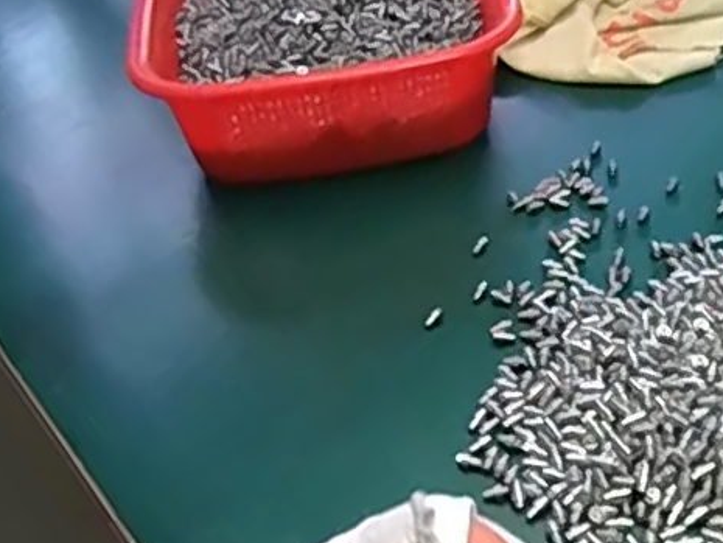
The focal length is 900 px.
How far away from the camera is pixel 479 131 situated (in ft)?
1.63

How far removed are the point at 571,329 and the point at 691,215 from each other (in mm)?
102

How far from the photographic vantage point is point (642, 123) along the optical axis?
0.50 meters

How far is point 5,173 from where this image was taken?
3.915 feet

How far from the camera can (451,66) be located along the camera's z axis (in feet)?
1.46

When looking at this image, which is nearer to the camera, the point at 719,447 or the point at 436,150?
the point at 719,447

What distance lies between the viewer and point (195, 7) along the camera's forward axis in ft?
1.85

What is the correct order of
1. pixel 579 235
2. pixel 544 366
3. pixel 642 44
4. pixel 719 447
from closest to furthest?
1. pixel 719 447
2. pixel 544 366
3. pixel 579 235
4. pixel 642 44

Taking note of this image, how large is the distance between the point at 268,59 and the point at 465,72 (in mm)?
113

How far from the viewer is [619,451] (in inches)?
12.90

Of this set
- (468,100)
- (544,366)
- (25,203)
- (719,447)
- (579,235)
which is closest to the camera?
(719,447)

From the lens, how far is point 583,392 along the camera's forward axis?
350 millimetres

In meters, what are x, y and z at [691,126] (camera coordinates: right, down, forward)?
(0.182, -0.080, 0.483)

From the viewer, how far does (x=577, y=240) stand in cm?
42.7

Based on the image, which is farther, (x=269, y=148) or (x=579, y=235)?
(x=269, y=148)

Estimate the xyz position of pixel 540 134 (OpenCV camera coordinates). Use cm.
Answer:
(10.1, -7.8, 50.3)

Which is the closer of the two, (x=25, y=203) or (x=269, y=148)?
(x=269, y=148)

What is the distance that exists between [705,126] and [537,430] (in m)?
0.23

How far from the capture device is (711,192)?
0.44 metres

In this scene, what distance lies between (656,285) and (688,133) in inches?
4.95

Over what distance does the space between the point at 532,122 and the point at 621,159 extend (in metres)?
0.07

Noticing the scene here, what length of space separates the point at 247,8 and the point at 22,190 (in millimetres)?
785

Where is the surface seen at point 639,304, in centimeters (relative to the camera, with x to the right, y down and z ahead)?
(12.2, 1.4, 38.8)
